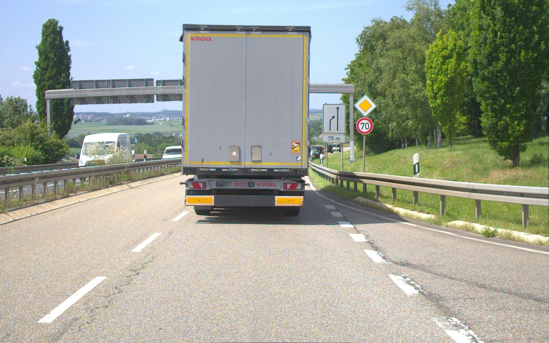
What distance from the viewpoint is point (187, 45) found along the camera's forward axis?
1898cm

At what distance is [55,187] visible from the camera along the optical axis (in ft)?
90.9

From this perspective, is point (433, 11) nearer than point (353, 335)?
No

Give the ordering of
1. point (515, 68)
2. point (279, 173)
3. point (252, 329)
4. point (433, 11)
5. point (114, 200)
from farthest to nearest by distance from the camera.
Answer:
point (433, 11), point (515, 68), point (114, 200), point (279, 173), point (252, 329)

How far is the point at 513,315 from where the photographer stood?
9.28 meters

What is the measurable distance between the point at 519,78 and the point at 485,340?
25.2 meters

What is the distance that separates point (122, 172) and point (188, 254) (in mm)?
23546

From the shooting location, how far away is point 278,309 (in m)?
9.49

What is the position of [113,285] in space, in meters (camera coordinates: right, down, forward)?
(-1.78, 1.31, 10.95)

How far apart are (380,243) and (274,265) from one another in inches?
146

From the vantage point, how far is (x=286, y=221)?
826 inches

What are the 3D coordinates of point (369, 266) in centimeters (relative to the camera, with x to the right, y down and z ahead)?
(129, 131, 1309)

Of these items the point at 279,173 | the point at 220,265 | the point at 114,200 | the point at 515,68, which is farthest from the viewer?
the point at 515,68

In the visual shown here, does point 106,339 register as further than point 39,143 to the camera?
No

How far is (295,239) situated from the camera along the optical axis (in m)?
16.9

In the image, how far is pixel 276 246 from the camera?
15568mm

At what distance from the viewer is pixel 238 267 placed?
12828 millimetres

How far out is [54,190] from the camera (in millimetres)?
27716

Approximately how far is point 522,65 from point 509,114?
173cm

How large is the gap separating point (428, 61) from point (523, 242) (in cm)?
4877

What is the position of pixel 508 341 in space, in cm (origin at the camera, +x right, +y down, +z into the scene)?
(192, 140, 796)

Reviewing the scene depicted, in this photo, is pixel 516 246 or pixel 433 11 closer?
pixel 516 246

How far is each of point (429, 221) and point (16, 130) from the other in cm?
6158
